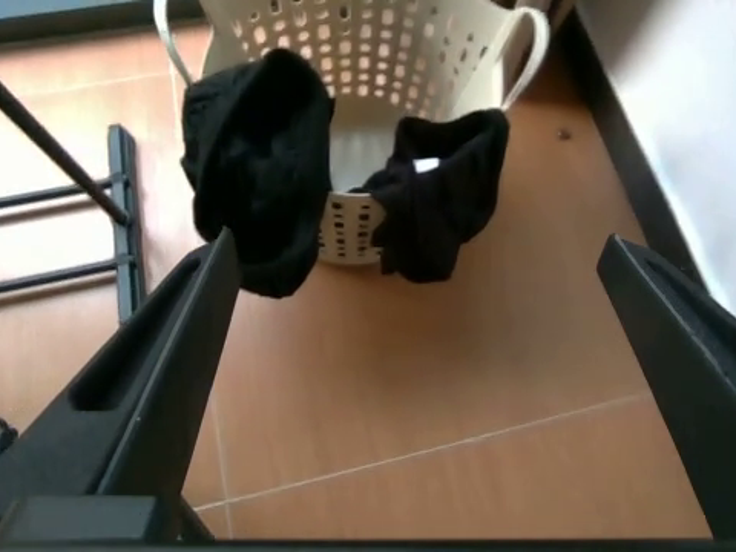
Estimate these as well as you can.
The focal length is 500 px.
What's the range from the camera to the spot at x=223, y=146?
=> 53.4 cm.
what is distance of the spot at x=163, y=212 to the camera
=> 87.8 cm.
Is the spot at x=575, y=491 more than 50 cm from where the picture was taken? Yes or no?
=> Yes.
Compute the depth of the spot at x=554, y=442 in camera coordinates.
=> 76.1 cm.
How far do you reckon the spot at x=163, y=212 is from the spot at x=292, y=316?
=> 29.5 cm.
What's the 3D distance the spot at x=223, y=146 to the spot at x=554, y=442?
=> 63.8 cm.
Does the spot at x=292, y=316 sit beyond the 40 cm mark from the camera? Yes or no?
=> Yes.
